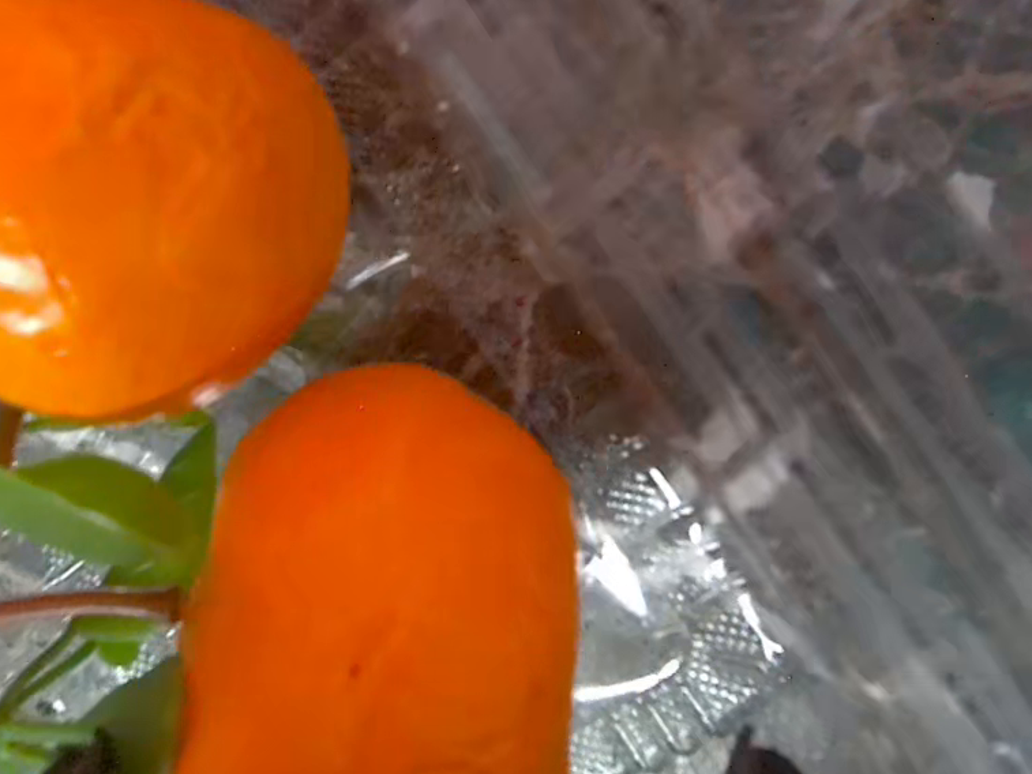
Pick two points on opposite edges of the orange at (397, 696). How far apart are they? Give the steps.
Real size ≈ 4.2 cm
Endpoints: (186, 678), (570, 711)
Size in pixels = √((570 - 186)² + (711 - 678)²) = 385 px
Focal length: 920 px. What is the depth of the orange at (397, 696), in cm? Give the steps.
Distance from the camera = focal length · real size / size in pixels = 920 · 4.2 / 385 = 10.0 cm
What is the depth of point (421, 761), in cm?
9.1
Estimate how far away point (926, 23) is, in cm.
11.9
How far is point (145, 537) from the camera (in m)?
0.11
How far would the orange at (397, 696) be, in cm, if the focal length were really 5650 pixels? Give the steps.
Distance from the camera = focal length · real size / size in pixels = 5650 · 4.2 / 385 = 61.6 cm
